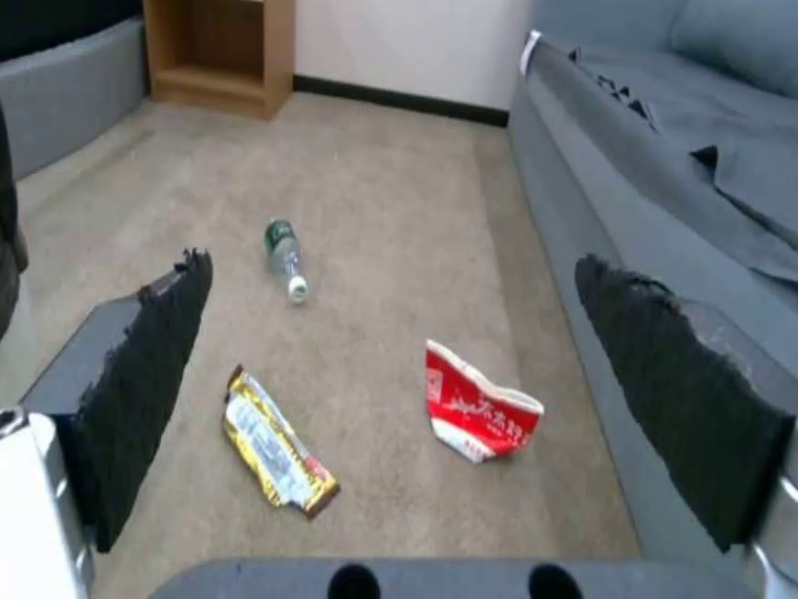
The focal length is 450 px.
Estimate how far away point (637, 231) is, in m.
0.590
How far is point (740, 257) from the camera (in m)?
0.417
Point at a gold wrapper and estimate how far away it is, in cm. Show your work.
Location: (279, 441)
Edge pixels: (226, 394), (318, 511)
Apparent span = sqrt((318 - 226)**2 + (511 - 394)**2) = 149 px
Actual span ~ 17.9 cm
Distance = focal length * actual span / apparent span = 450 * 17.9 / 149 = 54.1 cm
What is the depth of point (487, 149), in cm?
148.2
